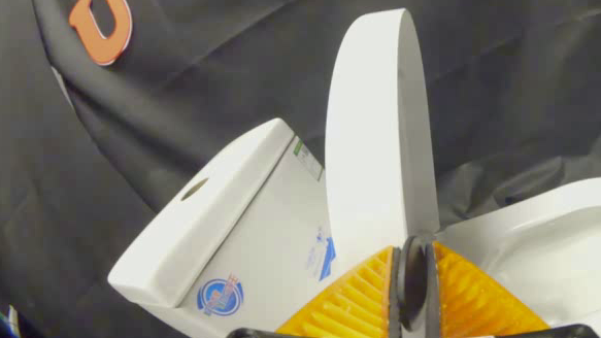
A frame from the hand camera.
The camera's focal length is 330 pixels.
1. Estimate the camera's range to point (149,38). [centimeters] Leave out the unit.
90.3
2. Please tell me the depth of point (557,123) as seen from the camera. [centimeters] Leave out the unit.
77.0
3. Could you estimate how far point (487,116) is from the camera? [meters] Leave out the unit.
0.847
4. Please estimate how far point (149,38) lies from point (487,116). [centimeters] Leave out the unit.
109.0
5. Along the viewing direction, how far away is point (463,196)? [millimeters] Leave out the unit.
1024
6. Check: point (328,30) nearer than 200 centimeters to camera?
Yes
